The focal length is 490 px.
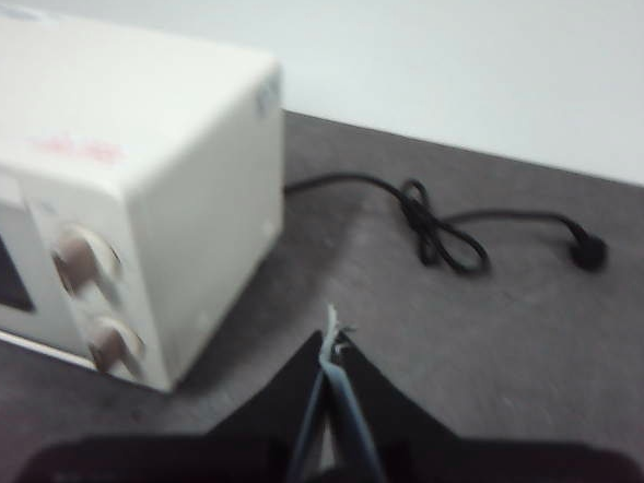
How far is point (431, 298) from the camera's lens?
18.53 inches

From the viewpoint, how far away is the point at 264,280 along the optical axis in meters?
0.478

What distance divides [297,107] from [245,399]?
0.486 meters

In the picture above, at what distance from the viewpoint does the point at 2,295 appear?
32.8 cm

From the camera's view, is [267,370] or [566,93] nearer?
[267,370]

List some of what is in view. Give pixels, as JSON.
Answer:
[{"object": "cord", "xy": [442, 233]}]

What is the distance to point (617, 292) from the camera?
1.608 feet

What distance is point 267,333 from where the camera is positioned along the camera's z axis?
42.8 centimetres

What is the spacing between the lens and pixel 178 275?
0.310 m

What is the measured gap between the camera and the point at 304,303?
458 millimetres

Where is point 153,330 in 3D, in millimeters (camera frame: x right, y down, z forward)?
(-102, 54, 301)

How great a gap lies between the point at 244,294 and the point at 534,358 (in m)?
0.263

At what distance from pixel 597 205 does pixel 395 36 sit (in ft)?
1.084

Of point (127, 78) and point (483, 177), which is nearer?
point (127, 78)

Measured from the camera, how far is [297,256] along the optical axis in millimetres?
508

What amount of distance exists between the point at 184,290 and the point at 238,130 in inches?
4.51

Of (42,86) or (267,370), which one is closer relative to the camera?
(42,86)

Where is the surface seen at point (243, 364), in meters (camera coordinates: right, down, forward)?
(-0.064, 0.101, 0.402)
